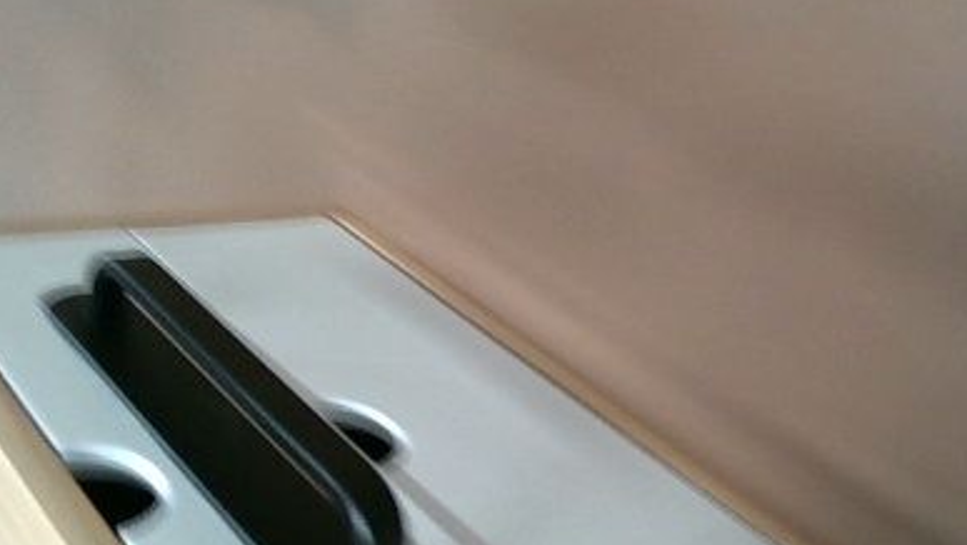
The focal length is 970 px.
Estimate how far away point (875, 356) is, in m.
0.311
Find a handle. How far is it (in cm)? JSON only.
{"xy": [278, 471], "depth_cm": 25.4}
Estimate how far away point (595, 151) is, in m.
0.375
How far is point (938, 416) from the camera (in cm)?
30.0
